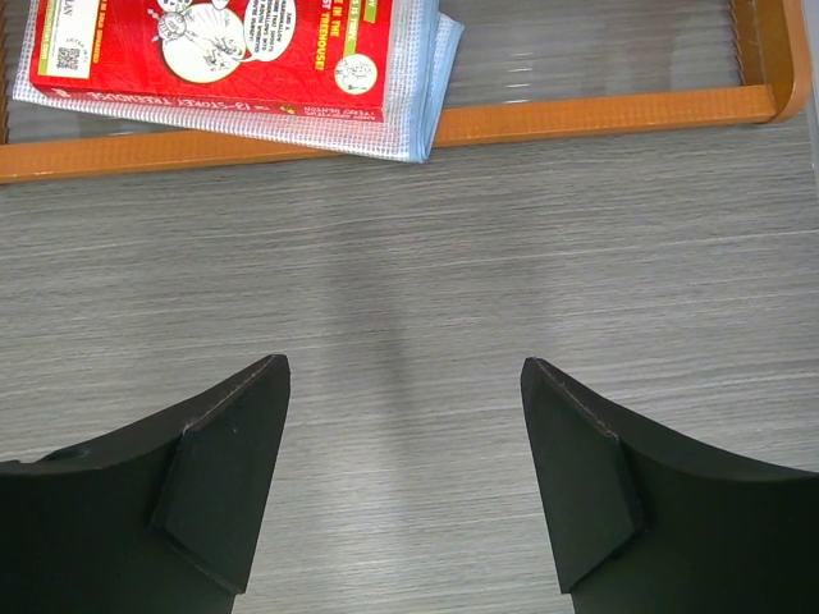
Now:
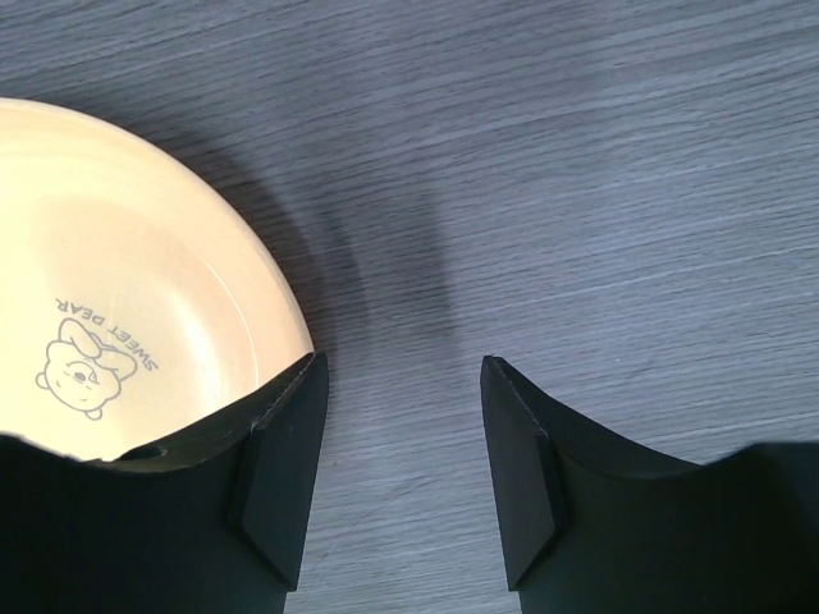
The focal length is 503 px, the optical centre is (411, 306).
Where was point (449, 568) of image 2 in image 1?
out of view
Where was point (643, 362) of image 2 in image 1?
hidden
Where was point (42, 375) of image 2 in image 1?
hidden
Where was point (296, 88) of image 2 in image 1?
[370, 374]
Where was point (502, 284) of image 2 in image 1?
[479, 505]
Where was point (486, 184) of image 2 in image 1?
[474, 442]
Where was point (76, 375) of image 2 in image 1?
hidden
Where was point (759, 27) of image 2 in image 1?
[625, 375]
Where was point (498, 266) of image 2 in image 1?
[477, 493]
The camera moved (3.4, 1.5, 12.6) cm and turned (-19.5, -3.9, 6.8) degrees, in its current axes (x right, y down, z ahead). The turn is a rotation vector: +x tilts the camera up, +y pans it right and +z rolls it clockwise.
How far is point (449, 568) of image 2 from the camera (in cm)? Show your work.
In image 1: out of view, so can't triangulate
Depth by eye ≈ 22.1 cm
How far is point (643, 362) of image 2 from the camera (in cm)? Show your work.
In image 1: hidden, so can't triangulate
Depth by eye ≈ 19.3 cm
